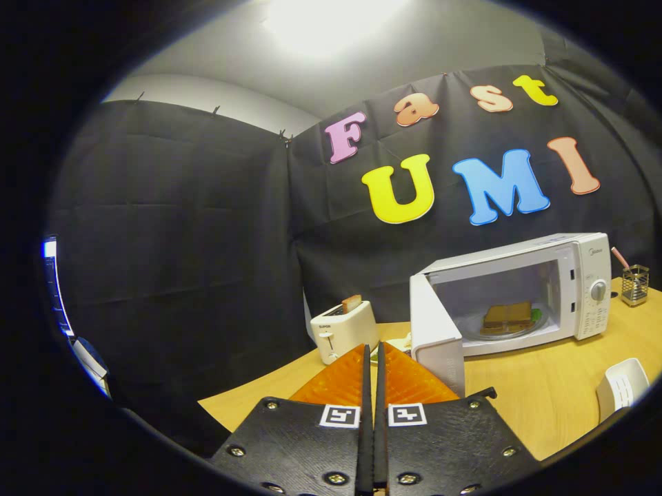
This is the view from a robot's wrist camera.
[request] Camera distance of the white toaster?
[reply] The white toaster sits about 52.6 cm away.
[request] How far are the surface at (480, 234) and the white microwave located at (549, 275) from each other?
[reply] Around 38.7 cm.
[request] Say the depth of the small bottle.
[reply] I can't tell, because I don't see any small bottle.
[request] is the camera less than 400 cm away from the surface at (269, 108)
Return a boolean.
[reply] True
